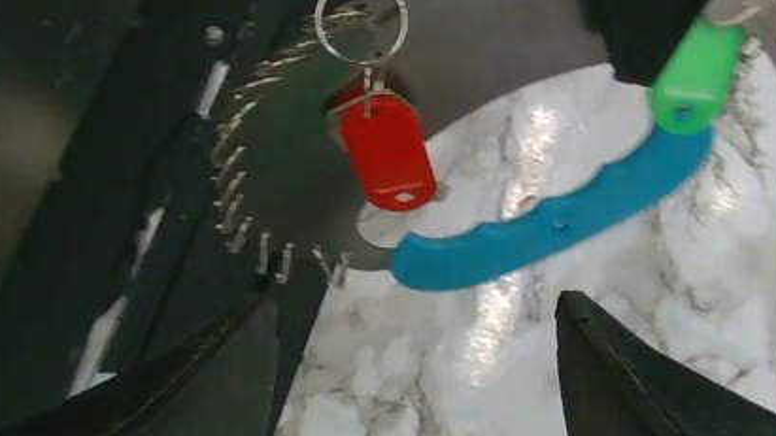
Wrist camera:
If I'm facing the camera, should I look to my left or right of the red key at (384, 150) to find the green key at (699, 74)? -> left
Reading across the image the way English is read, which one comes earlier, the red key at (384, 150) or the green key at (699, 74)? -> the red key
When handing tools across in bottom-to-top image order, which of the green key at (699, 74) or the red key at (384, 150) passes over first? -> the red key
